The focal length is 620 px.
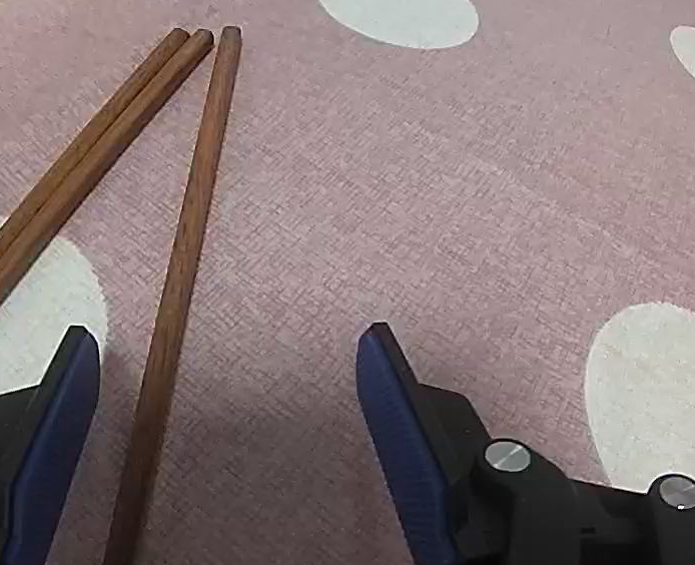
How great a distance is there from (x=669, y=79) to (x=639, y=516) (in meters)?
0.226

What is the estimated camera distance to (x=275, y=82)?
194mm

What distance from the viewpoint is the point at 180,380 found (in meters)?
0.134

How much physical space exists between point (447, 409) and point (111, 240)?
9.8 cm

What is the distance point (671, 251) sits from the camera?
0.591 feet

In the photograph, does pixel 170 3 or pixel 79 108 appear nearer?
pixel 79 108

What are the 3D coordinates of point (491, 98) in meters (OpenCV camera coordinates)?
(0.052, -0.063, 0.207)

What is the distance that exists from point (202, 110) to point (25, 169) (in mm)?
58

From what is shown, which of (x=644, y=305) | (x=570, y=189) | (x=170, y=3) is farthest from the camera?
(x=170, y=3)

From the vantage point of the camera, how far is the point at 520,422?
0.464ft

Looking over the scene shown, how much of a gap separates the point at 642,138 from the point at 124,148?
0.603ft

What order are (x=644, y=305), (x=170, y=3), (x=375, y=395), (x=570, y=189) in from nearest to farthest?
(x=375, y=395) < (x=644, y=305) < (x=570, y=189) < (x=170, y=3)

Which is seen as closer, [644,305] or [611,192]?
[644,305]

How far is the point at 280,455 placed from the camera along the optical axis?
0.129 metres

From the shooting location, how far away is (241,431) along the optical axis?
130 millimetres

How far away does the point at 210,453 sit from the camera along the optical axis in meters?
0.126

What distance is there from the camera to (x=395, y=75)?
0.676ft

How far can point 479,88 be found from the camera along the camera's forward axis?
210 millimetres

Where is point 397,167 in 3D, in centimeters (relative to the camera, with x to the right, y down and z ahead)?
(1.5, -3.4, 18.1)

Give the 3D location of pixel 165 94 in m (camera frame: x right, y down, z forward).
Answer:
(-0.056, -0.059, 0.180)

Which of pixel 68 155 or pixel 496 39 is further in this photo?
pixel 496 39

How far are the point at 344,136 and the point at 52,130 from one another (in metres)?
0.090

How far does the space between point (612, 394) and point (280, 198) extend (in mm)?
105
